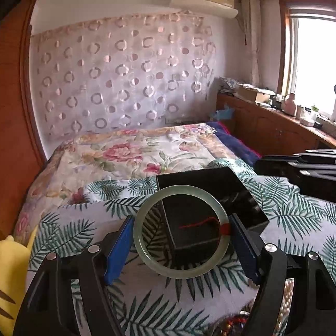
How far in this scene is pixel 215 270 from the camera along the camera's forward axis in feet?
0.556

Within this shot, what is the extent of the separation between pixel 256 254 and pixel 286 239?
0.206 m

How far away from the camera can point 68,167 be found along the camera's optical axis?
84.0 centimetres

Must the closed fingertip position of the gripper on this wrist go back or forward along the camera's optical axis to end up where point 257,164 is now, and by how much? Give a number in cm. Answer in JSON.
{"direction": "forward", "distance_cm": 2.7}

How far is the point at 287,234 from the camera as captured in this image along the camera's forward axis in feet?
0.643

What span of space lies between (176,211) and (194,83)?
2.011 meters

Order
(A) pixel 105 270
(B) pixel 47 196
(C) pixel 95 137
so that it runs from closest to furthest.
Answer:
(A) pixel 105 270 → (B) pixel 47 196 → (C) pixel 95 137

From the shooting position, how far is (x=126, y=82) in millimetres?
1661

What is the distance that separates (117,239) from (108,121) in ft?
6.601

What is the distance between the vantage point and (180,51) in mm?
1579

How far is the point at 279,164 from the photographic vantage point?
0.133 meters

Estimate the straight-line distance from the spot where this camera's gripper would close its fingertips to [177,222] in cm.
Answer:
11.0

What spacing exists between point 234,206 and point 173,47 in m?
2.013

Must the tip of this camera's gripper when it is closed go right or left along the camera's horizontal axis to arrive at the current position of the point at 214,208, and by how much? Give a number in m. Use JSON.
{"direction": "right", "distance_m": 0.024}

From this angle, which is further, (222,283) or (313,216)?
(313,216)

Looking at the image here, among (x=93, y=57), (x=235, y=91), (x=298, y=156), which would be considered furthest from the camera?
(x=235, y=91)

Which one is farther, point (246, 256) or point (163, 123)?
point (163, 123)

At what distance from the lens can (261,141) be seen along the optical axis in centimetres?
144.9

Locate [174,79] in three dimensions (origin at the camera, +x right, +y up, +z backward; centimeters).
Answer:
(5.4, 111.6, -177.8)

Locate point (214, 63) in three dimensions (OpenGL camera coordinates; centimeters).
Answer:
(59.0, 142.9, -174.9)

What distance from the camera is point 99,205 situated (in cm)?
27.2

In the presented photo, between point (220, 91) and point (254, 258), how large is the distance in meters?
2.345

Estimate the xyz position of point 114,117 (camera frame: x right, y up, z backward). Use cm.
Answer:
(-67.7, 62.9, -184.7)

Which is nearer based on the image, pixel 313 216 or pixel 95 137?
pixel 313 216

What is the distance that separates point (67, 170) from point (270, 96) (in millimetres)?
2036

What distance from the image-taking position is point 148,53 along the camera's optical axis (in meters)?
1.528

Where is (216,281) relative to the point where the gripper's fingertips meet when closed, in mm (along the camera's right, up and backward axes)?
(46, -101, -28)
